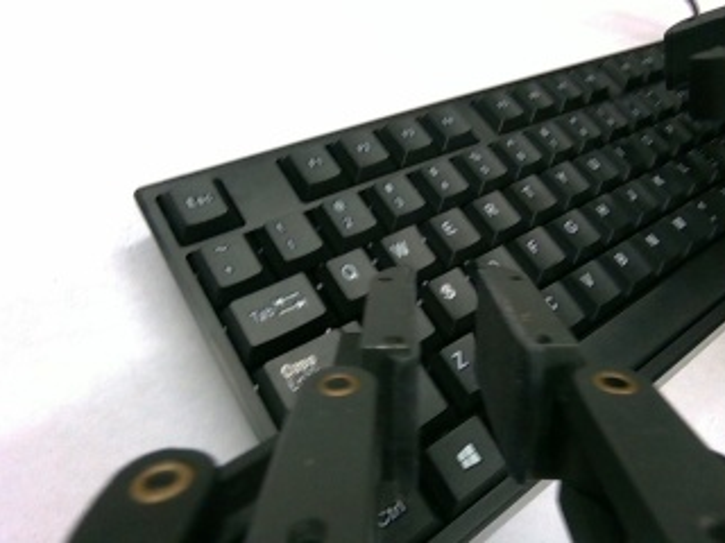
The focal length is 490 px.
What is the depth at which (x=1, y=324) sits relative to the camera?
0.139m

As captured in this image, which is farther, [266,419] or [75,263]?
[75,263]

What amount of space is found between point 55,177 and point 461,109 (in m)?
0.144

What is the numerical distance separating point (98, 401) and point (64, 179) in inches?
3.07

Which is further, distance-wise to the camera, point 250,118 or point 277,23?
point 277,23

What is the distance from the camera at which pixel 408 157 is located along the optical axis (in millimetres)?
170

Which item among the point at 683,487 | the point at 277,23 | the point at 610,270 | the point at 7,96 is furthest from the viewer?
the point at 277,23

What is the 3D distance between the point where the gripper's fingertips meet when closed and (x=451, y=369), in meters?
0.024

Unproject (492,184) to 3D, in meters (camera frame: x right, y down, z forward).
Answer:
(0.047, -0.031, 0.172)

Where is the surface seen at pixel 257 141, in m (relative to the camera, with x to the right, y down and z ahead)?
(-0.040, -0.050, 0.191)

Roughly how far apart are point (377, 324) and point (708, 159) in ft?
0.660

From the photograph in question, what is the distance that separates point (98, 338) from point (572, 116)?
0.190 metres

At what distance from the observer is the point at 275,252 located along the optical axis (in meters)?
0.143

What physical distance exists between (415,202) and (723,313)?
0.119 m

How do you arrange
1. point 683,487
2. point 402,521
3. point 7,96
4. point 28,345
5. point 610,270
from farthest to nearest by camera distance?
point 7,96
point 610,270
point 28,345
point 402,521
point 683,487

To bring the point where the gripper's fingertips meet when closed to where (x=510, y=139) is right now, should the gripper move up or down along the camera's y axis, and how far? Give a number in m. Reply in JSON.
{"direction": "up", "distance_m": 0.058}

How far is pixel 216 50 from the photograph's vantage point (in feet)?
0.709

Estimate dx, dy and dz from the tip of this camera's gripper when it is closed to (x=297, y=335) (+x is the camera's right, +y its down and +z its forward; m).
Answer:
(-0.036, 0.010, 0.020)

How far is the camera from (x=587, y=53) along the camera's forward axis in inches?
10.71

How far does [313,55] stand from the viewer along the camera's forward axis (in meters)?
0.226

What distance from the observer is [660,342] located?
15.1 cm

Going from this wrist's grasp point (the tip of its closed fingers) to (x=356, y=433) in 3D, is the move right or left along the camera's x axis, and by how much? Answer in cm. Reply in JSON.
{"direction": "left", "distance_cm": 2.0}

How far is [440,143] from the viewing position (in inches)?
7.04

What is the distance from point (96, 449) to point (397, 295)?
3.47 inches

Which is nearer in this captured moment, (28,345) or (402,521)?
(402,521)

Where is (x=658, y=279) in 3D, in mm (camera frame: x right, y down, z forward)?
(106, 3, 167)

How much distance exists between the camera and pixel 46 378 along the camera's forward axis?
0.436 feet
